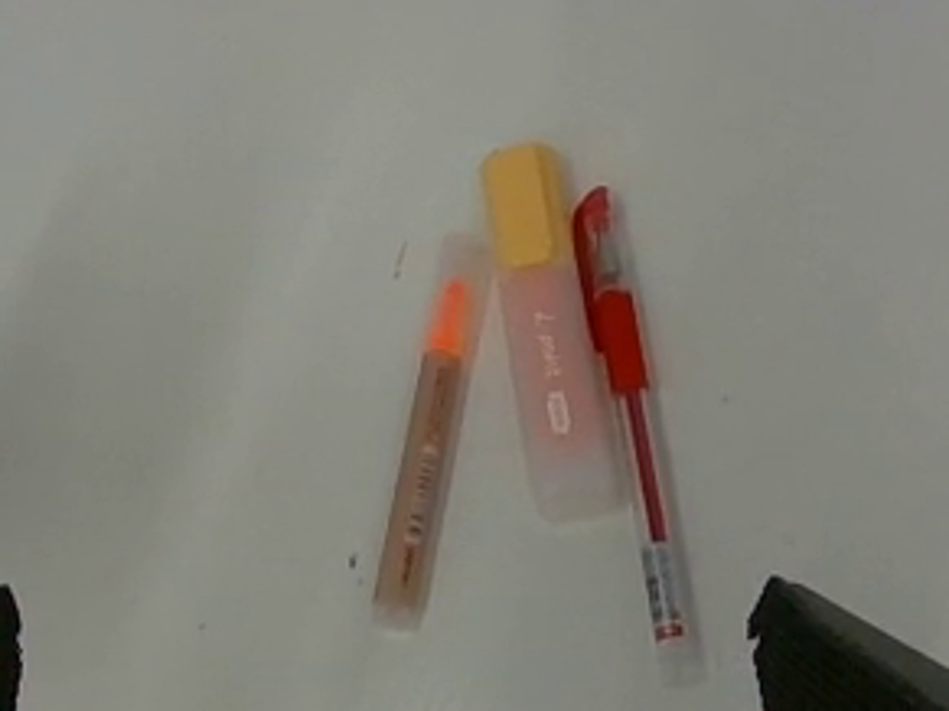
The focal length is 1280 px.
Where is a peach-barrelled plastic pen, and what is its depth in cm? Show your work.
Pixel: (464, 269)
Opposite edges: (393, 627), (470, 240)
Apparent span = sqrt((470 - 393)^2 + (627 - 240)^2) = 395 px
Physical span: about 12.0 cm
Distance = focal length * physical span / apparent span = 1280 * 12.0 / 395 = 38.9 cm
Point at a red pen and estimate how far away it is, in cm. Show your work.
Pixel: (595, 236)
Opposite edges: (589, 193), (682, 683)
Apparent span = sqrt((682 - 589)^2 + (683 - 193)^2) = 499 px
Physical span: about 14.4 cm
Distance = focal length * physical span / apparent span = 1280 * 14.4 / 499 = 36.9 cm
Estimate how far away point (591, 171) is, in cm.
38.6
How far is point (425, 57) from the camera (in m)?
0.42
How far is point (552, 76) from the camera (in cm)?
40.4
